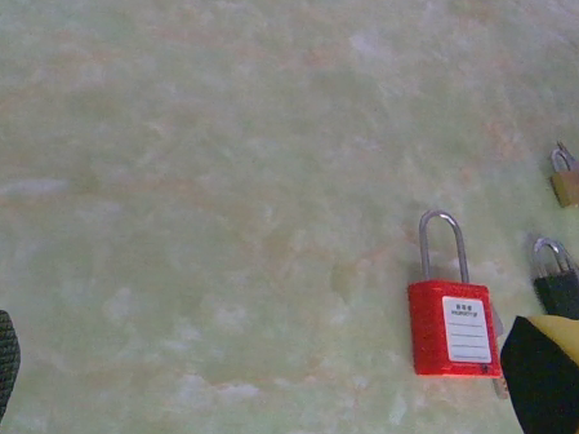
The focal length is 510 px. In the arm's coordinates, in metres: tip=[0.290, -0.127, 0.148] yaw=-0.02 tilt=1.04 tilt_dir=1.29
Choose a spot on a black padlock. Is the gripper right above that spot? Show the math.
Black padlock: at (560, 289)
Spot straight below the gripper: (125, 359)
Error right in the picture: about 0.250 m
Error up in the picture: about 0.050 m
Picture right, in the arm's axes = (cos(yaw), sin(yaw)) = (cos(-0.02), sin(-0.02)) = (1.000, -0.020)
Picture up, in the arm's axes = (-sin(yaw), cos(yaw)) = (0.020, 1.000)
Move = error right * picture right + error up * picture up = 0.250 * (1.000, -0.020) + 0.050 * (0.020, 1.000) = (0.251, 0.045) m
Target = tip + move = (0.290, -0.127) + (0.251, 0.045) = (0.541, -0.082) m
Length of the move = sqrt(0.251^2 + 0.045^2) = 0.255 m
Lined up (within 0.02 m)? 0.255 >= 0.02, so no
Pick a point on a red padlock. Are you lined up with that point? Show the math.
Red padlock: at (451, 313)
Spot straight below the gripper: (125, 359)
Error right in the picture: about 0.154 m
Error up in the picture: about 0.028 m
Picture right, in the arm's axes = (cos(yaw), sin(yaw)) = (cos(-0.02), sin(-0.02)) = (1.000, -0.020)
Picture up, in the arm's axes = (-sin(yaw), cos(yaw)) = (0.020, 1.000)
Move = error right * picture right + error up * picture up = 0.154 * (1.000, -0.020) + 0.028 * (0.020, 1.000) = (0.155, 0.025) m
Target = tip + move = (0.290, -0.127) + (0.155, 0.025) = (0.445, -0.102) m
Length of the move = sqrt(0.155^2 + 0.025^2) = 0.157 m
Lined up (within 0.02 m)? 0.157 >= 0.02, so no
